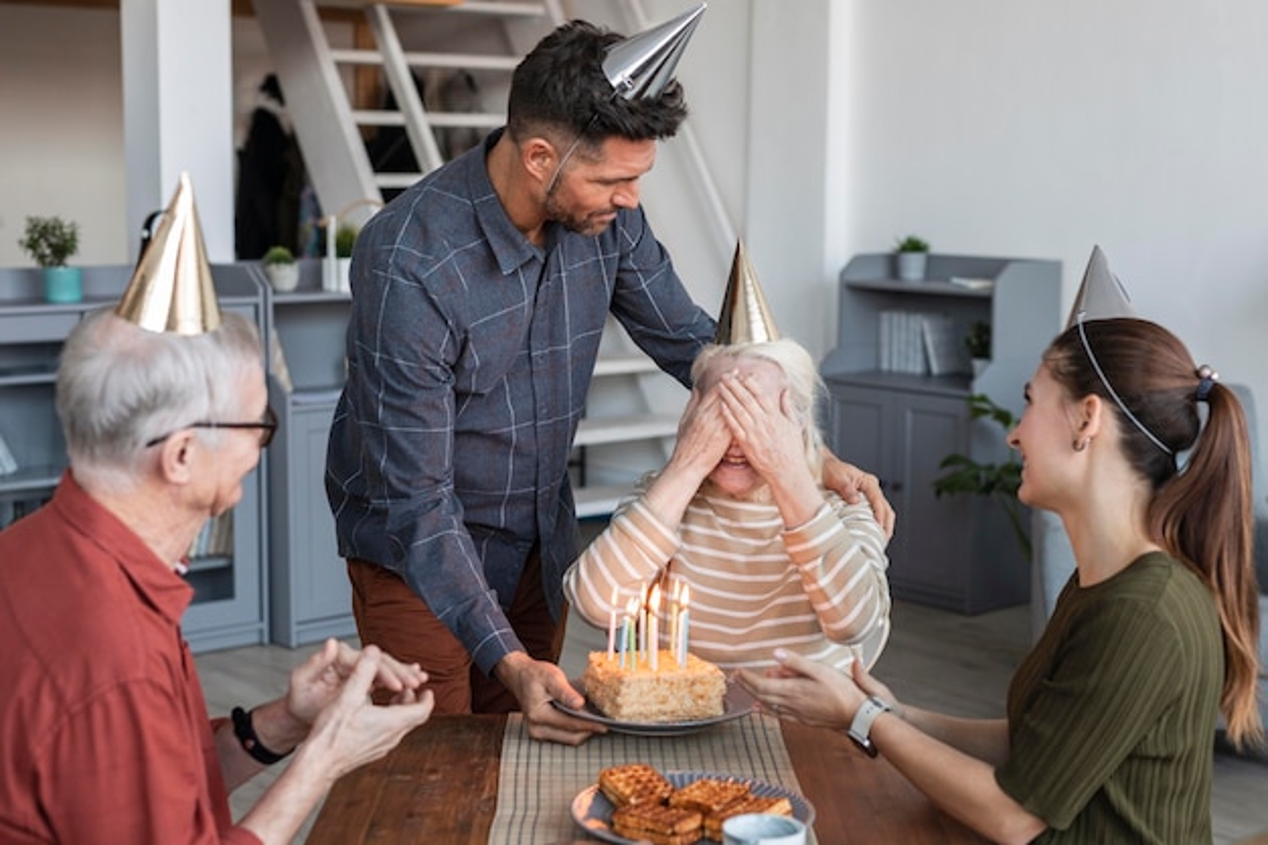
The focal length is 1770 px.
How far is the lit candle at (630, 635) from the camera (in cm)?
230.3
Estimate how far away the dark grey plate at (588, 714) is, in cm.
221.3
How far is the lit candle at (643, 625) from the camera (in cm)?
251.6
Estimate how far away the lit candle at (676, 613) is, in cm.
238.7
